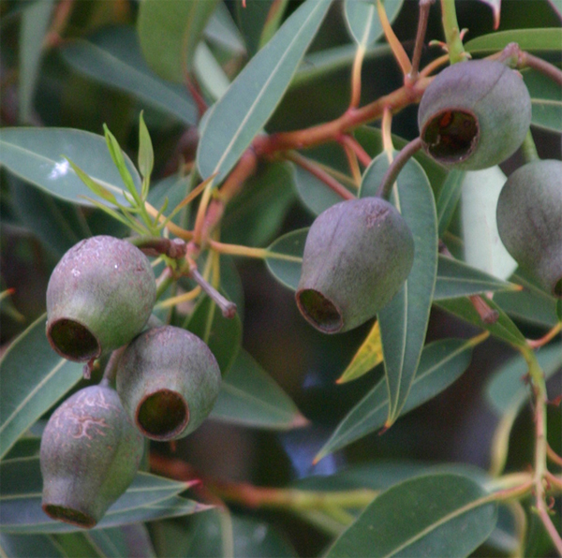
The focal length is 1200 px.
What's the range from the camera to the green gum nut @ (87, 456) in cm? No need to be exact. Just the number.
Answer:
26
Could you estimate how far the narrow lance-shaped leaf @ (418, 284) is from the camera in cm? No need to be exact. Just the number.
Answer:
28
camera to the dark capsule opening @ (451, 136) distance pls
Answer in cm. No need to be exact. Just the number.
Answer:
26
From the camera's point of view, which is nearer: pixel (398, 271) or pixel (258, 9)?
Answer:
pixel (398, 271)
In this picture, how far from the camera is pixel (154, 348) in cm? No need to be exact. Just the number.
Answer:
26
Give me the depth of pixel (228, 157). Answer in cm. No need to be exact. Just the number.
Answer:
32
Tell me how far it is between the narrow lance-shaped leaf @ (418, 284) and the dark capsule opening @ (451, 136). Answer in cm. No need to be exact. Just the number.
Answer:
4
